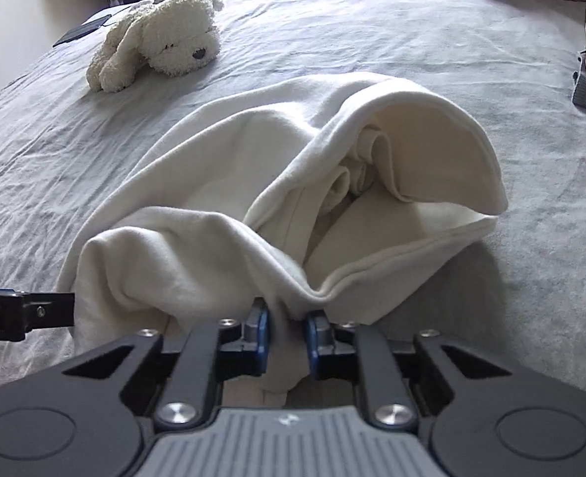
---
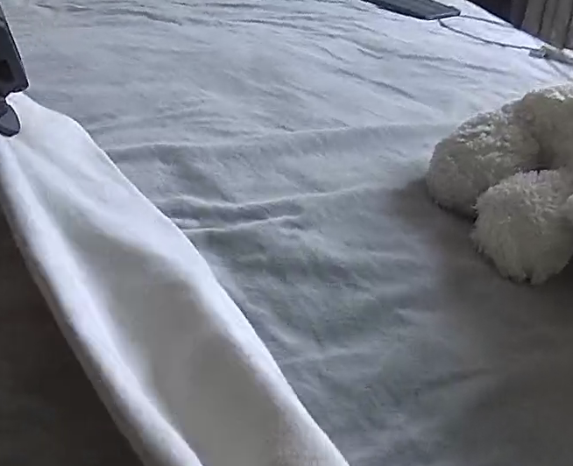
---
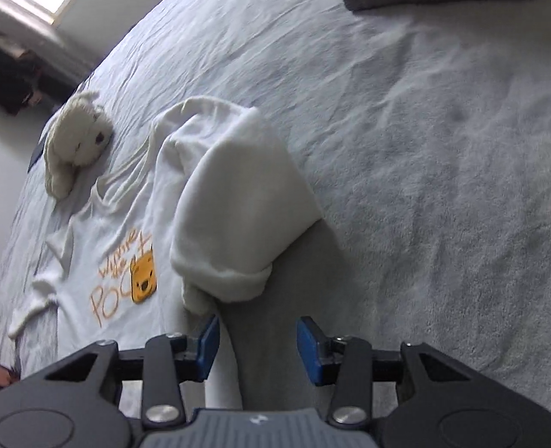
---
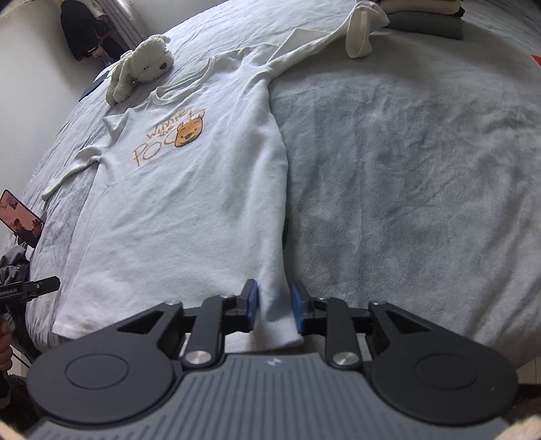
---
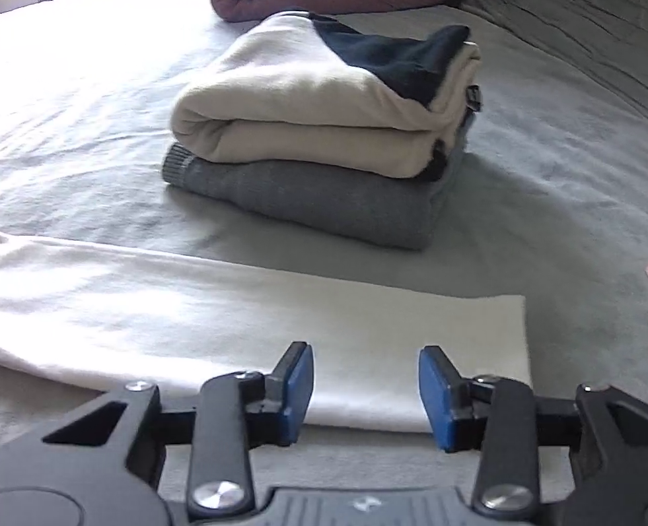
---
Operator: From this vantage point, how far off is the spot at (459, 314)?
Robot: Depth: 0.254 meters.
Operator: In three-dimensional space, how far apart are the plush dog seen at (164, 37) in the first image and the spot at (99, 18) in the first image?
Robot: Best guess: 1.271 meters.
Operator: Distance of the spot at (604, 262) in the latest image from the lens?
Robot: Approximately 0.277 meters.
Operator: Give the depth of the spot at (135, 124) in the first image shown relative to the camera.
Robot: Roughly 0.402 meters.
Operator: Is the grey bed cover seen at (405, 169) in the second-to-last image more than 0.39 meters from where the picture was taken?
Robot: No.
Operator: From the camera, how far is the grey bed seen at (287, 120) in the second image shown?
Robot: Its depth is about 0.521 meters.
